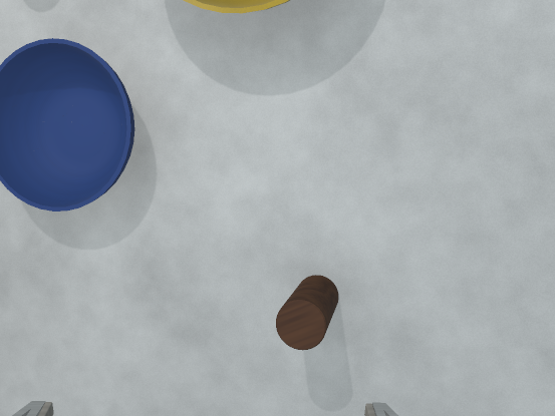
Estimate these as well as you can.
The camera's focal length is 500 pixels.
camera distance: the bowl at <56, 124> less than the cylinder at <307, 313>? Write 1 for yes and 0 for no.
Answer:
0
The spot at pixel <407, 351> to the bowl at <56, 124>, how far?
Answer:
30.2 cm
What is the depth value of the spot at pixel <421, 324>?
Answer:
33.5 cm
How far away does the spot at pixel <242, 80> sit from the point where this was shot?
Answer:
34.8 cm
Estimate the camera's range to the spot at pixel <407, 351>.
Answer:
33.9 cm
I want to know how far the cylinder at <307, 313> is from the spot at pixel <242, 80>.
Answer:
16.5 cm
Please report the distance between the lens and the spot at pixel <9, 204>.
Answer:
40.0 cm
